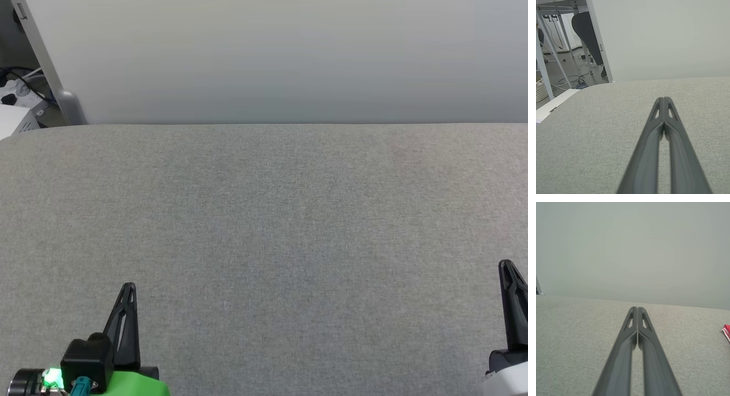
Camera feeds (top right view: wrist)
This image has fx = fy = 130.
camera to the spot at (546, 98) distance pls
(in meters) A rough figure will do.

1.38 meters

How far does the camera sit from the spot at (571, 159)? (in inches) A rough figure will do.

10 inches

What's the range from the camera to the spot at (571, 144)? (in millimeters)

297 millimeters

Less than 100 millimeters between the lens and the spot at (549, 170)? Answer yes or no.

No

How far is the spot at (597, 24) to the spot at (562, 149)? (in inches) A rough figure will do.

23 inches

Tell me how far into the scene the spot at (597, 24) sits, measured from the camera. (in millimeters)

662 millimeters

